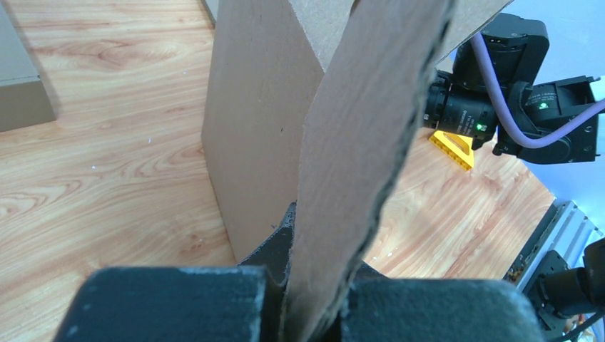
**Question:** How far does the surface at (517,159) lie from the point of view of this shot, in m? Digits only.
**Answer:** 0.679

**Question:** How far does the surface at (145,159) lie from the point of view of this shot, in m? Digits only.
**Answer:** 0.344

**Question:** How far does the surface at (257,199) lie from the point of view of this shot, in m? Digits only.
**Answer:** 0.218

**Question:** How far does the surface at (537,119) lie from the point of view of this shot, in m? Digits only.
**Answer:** 0.286

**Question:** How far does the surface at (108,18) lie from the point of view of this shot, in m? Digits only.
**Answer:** 0.423

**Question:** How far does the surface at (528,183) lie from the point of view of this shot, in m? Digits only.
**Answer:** 0.648

